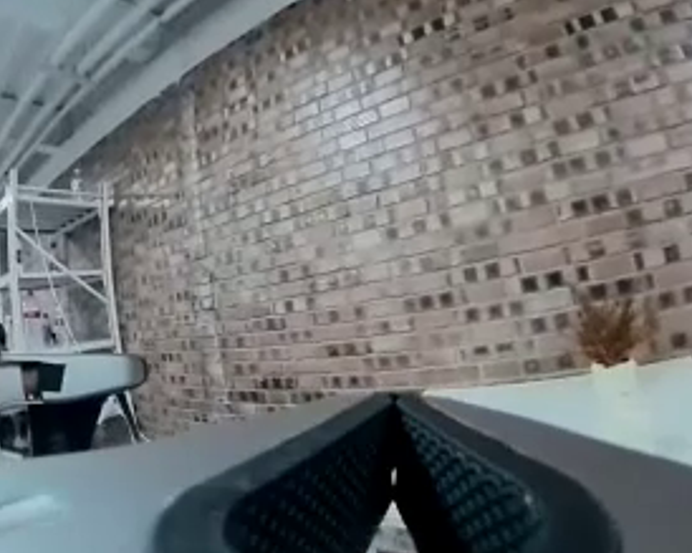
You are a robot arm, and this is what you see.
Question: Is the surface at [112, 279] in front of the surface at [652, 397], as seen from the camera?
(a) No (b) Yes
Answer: a

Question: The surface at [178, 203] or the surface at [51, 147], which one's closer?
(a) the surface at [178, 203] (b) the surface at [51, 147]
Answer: a

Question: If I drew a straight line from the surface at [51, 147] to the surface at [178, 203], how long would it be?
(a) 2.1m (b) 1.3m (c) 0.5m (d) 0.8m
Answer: a

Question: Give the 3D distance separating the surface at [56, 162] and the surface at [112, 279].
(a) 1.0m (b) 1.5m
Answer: b

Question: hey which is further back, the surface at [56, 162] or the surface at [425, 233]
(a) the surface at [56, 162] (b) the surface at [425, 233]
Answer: a

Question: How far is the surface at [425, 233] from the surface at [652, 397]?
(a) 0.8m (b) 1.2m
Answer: a

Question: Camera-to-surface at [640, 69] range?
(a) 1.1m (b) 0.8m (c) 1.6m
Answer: b

